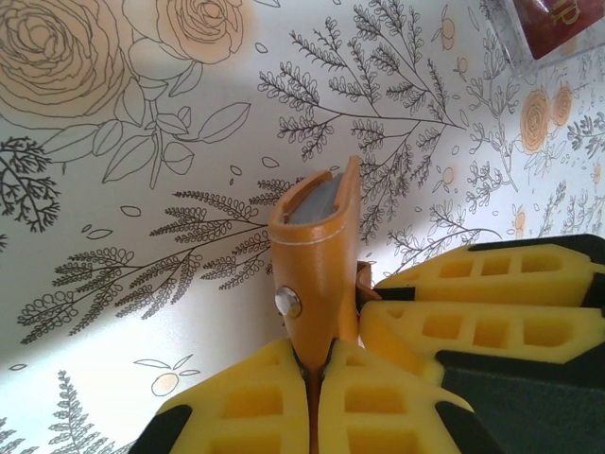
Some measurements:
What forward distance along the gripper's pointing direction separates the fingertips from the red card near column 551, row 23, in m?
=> I'd say 0.150 m.
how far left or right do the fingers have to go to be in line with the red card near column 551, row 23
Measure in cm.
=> Roughly 12.7 cm to the right for the red card near column 551, row 23.
